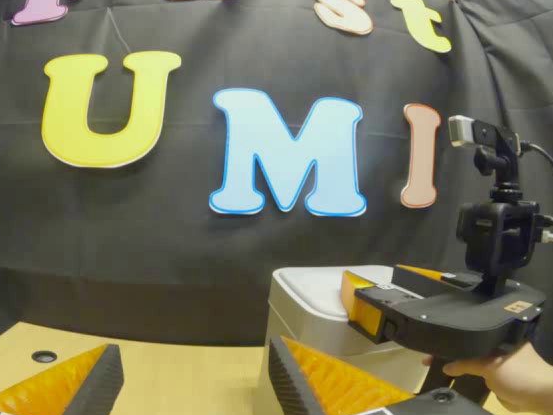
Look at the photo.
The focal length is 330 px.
As seen in the photo, which lies farther from the camera: the bin at pixel x=297, y=315 or the surface at x=102, y=177? Answer in JSON. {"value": "surface at x=102, y=177"}
What is the depth value of the surface at x=399, y=370? (in inches) Roughly is fine. Answer in JSON. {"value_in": 12}
The surface at x=59, y=187 and the surface at x=238, y=337: how much farther off is the second one? (in inches) Roughly is fine. Answer in JSON. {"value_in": 5}
What depth would a depth sensor at the camera report for the surface at x=18, y=115? (in inches) Roughly is fine. Answer in JSON. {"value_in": 22}
